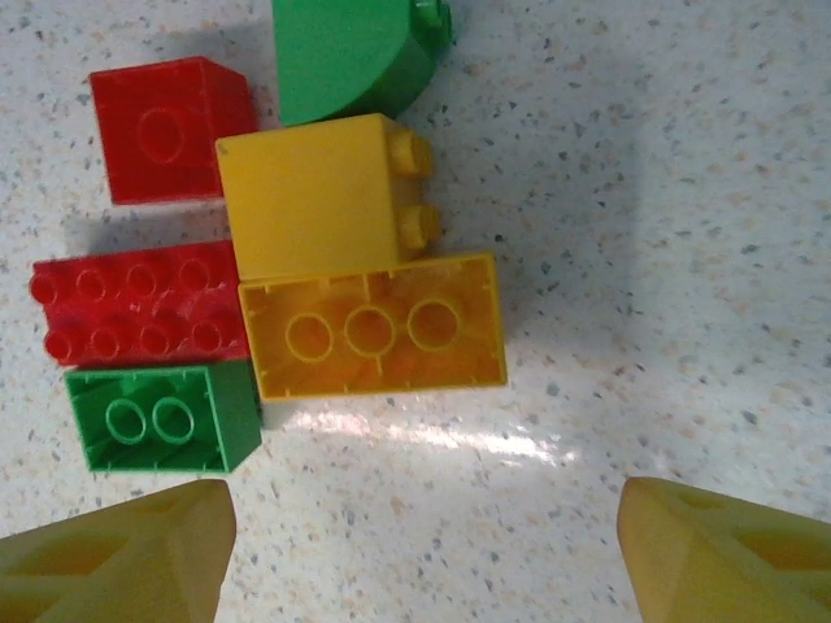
Input: The long red studded brick at <136, 309> right or left of gripper?
Output: left
Input: Without touching the camera, which way should the green brick at <162, 415> be moved sideways so that it's centred horizontally in the frame?
Output: right
Input: Left or right: which way does the green brick at <162, 415> travel to reach the small yellow cube at <312, 195> in this shot?
Output: right
